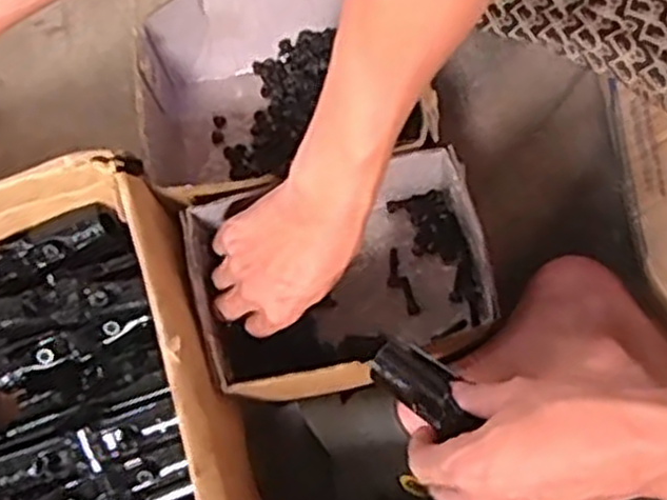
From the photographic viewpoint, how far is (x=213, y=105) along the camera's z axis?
2.346 ft

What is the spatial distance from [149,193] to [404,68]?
0.651ft

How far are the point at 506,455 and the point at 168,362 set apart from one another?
8.79 inches

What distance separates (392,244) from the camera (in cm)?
66.4

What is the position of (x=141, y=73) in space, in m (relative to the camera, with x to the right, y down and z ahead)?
(-0.138, -0.128, 0.616)

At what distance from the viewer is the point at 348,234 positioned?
0.54 metres

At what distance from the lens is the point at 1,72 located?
0.75m

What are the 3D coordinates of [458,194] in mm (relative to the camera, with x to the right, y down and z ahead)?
(87, -39, 576)

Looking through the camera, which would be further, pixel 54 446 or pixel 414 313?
pixel 414 313

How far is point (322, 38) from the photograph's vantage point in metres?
0.68

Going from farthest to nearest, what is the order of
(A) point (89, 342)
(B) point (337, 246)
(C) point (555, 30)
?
(A) point (89, 342), (B) point (337, 246), (C) point (555, 30)

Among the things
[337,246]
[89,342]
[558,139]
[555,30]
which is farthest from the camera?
[558,139]

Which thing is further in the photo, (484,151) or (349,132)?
(484,151)

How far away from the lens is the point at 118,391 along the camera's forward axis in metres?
0.57

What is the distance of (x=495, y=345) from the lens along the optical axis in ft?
1.81

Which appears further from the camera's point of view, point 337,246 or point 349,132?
point 337,246

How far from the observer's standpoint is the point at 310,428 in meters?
0.61

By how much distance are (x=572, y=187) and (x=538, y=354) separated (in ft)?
0.61

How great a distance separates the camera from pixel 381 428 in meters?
0.57

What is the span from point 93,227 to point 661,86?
1.293 ft

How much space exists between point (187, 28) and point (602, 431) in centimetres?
45.3

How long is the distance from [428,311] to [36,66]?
1.324ft

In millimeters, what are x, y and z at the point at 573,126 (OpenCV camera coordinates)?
(197, -101, 675)
